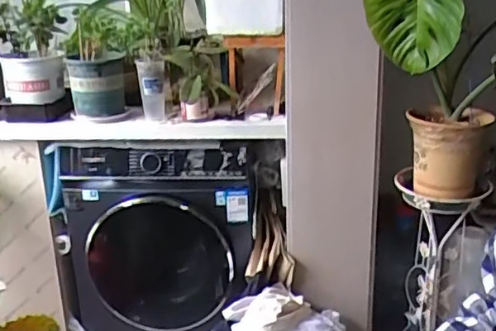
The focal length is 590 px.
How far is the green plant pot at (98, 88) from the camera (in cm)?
175.0
